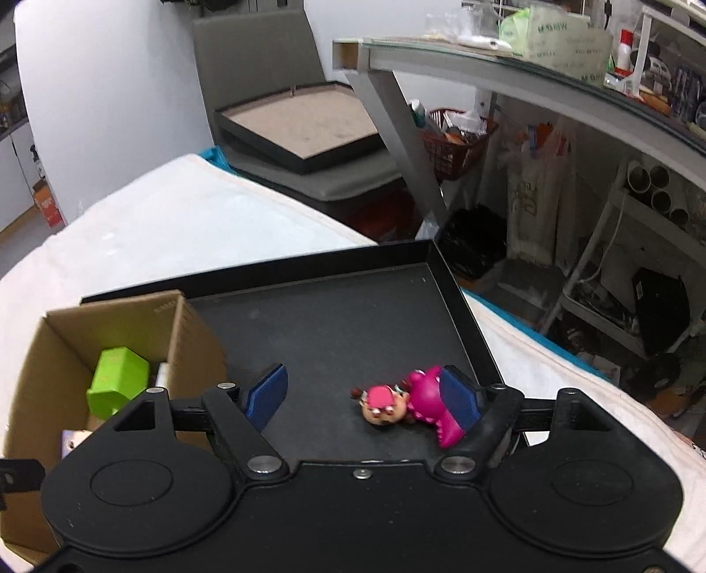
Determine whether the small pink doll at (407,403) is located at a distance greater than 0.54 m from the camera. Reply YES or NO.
NO
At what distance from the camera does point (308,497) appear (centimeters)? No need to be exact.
5 cm
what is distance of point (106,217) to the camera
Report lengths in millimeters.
470 mm
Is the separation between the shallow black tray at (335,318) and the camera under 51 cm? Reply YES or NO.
YES
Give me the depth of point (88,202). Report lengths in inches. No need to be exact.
43 in
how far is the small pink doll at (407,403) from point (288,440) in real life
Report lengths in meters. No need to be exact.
0.09 m
